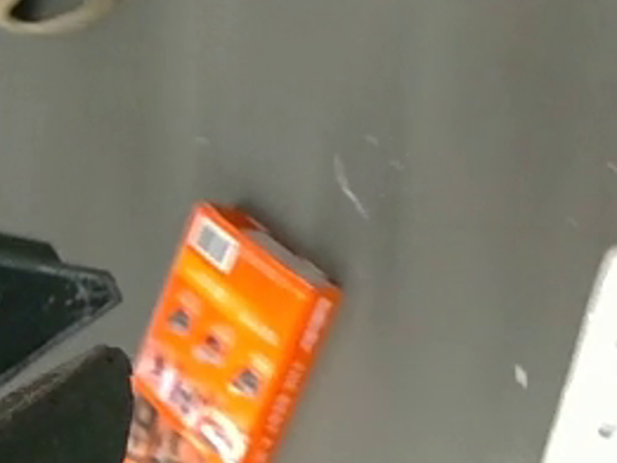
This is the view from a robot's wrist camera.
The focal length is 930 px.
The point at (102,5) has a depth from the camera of 627 millimetres.
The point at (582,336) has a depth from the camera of 380 millimetres.
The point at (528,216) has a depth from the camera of 403 millimetres.
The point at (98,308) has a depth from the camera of 345 millimetres.
